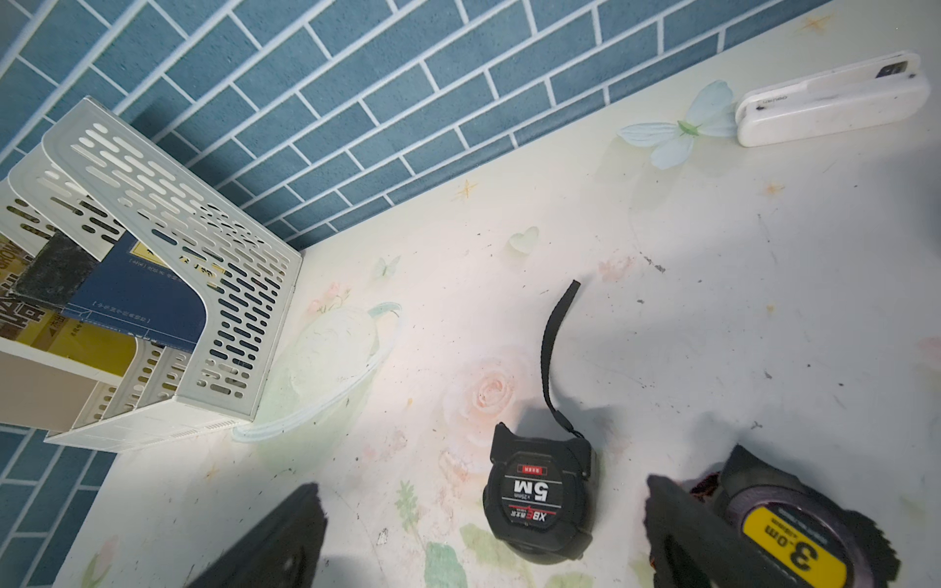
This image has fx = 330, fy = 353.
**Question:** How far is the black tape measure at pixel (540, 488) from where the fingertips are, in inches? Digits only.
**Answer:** 5.1

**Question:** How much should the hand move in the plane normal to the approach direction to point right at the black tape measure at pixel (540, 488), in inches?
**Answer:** right: 1.5, down: 3.9

